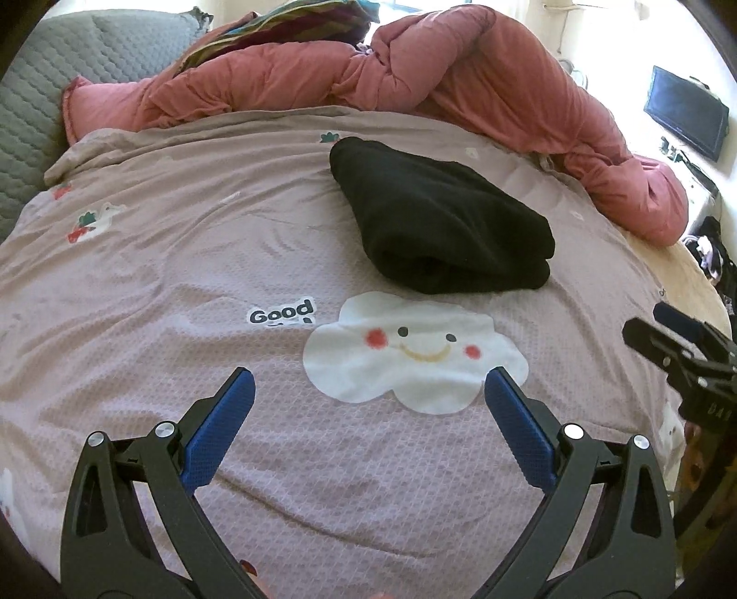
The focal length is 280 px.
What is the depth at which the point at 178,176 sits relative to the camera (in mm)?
319

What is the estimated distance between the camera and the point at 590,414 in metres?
0.152

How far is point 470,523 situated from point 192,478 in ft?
0.433

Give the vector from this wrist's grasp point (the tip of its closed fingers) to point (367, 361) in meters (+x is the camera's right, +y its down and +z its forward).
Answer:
(0.000, 0.006, 0.040)

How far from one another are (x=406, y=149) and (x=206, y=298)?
1.422 ft

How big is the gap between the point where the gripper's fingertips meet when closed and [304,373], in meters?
0.048

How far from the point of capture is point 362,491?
4.55 inches

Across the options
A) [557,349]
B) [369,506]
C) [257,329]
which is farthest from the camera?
[557,349]

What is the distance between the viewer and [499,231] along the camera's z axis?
0.743 ft

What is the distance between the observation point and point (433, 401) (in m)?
0.157

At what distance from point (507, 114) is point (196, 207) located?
0.655 m

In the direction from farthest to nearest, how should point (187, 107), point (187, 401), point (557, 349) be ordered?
point (187, 107)
point (557, 349)
point (187, 401)

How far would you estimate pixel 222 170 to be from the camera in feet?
1.125

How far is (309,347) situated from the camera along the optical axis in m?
0.171

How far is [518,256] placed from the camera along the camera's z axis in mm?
234

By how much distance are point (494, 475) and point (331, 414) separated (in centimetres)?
9.9

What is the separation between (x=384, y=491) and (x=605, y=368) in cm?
21.9

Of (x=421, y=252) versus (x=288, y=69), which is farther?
(x=288, y=69)

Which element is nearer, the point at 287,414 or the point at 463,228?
the point at 287,414

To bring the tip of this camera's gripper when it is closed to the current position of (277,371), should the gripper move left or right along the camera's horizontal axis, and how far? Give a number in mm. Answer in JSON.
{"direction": "left", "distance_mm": 53}

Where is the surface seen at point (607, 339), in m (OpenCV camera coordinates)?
(0.243, 0.045, 0.210)

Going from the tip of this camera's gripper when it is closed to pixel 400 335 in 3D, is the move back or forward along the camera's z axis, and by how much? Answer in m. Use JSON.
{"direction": "forward", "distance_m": 0.056}

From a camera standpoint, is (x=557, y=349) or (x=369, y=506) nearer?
(x=369, y=506)

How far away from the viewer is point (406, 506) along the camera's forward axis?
0.111m

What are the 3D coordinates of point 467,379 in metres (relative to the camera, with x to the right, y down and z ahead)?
(0.063, 0.054, 0.168)

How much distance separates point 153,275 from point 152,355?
97mm

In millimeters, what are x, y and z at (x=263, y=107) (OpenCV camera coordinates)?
(-216, -385, 465)
